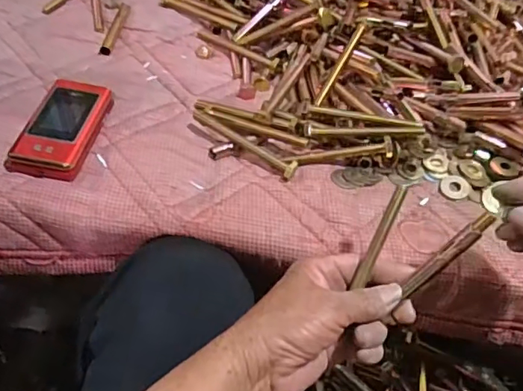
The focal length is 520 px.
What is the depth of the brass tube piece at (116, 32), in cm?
57.3
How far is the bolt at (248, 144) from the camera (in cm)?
46.8
